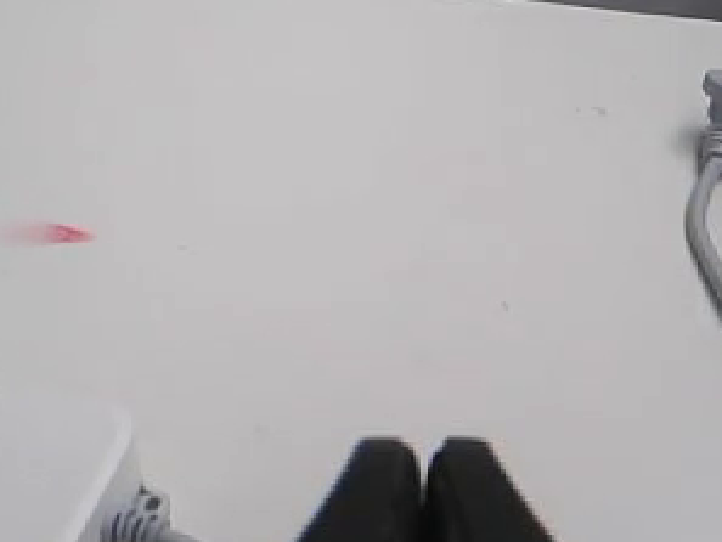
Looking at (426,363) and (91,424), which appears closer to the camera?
(91,424)

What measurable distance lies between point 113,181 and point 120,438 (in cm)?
19.5

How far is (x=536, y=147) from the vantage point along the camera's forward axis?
53.2 centimetres

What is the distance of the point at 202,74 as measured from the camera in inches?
22.84

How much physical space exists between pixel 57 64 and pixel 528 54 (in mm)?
235

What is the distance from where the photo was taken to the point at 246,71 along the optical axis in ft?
1.918

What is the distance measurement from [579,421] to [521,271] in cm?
8.3

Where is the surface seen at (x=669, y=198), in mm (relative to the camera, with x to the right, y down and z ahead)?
(130, -31, 502)

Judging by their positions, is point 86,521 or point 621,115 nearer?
point 86,521

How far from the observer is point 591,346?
0.419 m

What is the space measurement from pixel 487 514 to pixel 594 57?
543 mm

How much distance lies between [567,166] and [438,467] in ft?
1.384

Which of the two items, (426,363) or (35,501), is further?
(426,363)

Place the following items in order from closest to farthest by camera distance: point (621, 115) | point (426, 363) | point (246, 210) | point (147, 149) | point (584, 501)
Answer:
point (584, 501)
point (426, 363)
point (246, 210)
point (147, 149)
point (621, 115)

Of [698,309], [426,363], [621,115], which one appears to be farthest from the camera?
[621,115]

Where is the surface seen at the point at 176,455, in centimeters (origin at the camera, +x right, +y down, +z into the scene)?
(-5.6, 5.6, 36.8)

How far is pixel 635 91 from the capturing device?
0.584m

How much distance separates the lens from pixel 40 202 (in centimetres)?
48.1

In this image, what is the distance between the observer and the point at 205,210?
1.582 ft

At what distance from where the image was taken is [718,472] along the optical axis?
1.212 feet

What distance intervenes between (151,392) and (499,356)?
0.387 feet

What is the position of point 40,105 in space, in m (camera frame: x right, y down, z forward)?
(-0.144, -0.075, 0.546)

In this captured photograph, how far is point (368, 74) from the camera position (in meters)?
0.587
